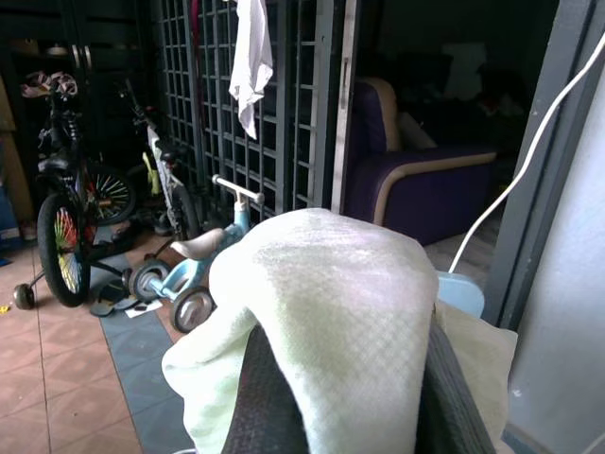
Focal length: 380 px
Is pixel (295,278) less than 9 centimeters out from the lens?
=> yes
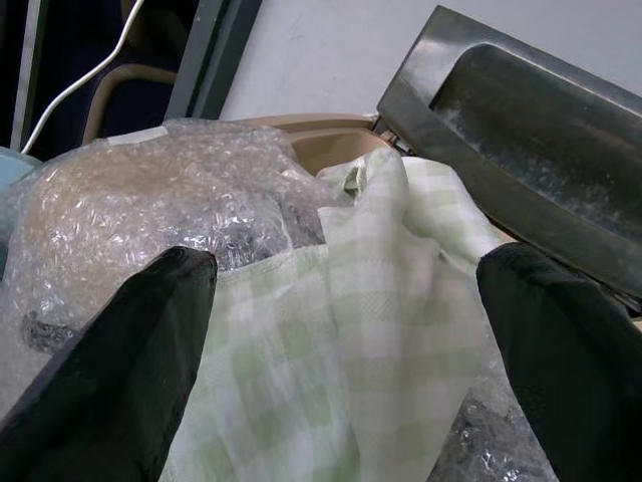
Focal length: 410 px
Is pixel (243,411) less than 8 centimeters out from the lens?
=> no
